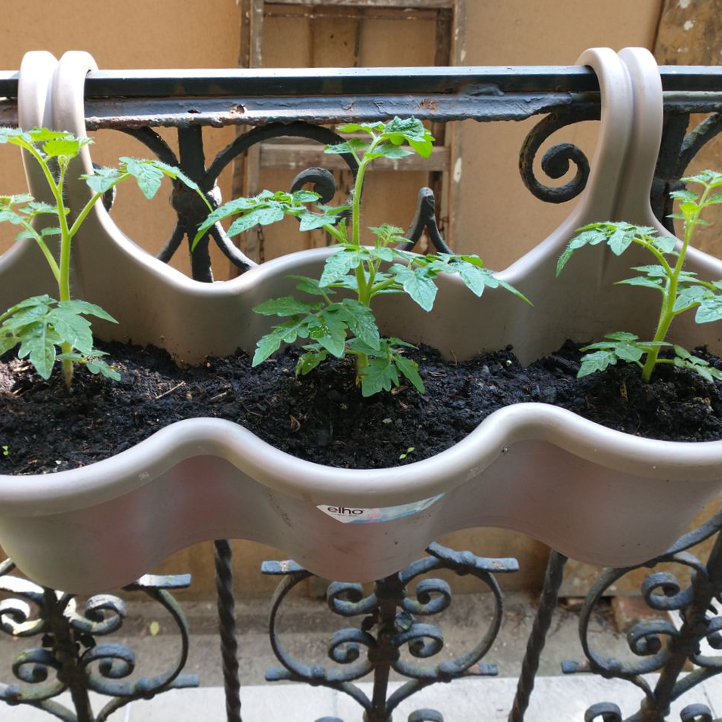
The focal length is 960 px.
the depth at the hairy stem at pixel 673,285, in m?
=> 0.602
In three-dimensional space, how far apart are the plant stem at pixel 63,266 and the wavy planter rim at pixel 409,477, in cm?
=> 24.8
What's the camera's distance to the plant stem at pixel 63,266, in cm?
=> 58.6
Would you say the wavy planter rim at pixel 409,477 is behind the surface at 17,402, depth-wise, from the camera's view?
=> Nope.
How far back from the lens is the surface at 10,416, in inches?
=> 23.1
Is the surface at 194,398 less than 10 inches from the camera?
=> Nope.
